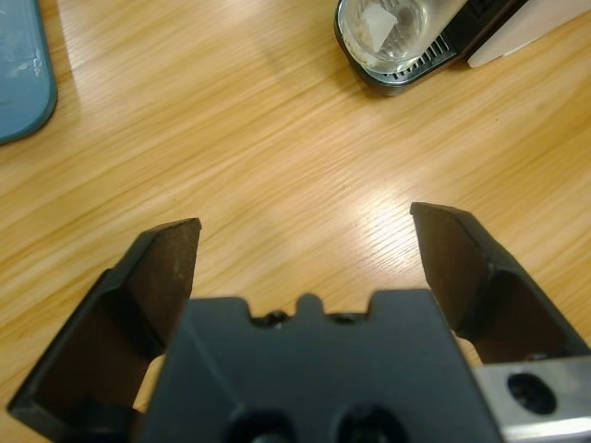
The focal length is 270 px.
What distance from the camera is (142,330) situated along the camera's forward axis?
83 millimetres

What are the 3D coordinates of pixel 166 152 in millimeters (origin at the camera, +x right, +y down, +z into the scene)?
(-104, -67, 211)

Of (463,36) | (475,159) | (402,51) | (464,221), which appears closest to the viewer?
(464,221)

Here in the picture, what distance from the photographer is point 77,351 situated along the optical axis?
2.47 inches

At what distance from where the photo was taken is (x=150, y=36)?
0.696 ft

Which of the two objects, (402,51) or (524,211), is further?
(524,211)

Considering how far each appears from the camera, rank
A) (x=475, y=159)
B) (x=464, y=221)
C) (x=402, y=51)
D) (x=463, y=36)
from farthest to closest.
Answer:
(x=475, y=159) → (x=463, y=36) → (x=402, y=51) → (x=464, y=221)

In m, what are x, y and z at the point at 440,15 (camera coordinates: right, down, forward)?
(0.079, -0.128, 0.153)

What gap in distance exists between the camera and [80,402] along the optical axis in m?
0.062

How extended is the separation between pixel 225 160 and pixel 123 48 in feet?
0.384

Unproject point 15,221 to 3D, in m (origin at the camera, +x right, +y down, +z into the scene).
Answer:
(-0.214, -0.014, 0.199)

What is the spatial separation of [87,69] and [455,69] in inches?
11.91

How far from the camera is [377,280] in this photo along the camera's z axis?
0.226 metres

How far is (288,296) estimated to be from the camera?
21.9cm

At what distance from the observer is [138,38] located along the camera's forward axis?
211 mm

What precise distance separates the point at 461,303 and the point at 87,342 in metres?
0.106

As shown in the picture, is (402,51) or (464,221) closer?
(464,221)

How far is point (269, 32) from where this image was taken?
22.2 cm

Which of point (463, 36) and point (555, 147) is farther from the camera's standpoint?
point (555, 147)

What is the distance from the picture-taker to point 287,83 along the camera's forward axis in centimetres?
22.3

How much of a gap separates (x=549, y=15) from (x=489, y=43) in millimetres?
51

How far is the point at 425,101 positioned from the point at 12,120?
325mm

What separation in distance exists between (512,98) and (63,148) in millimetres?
377
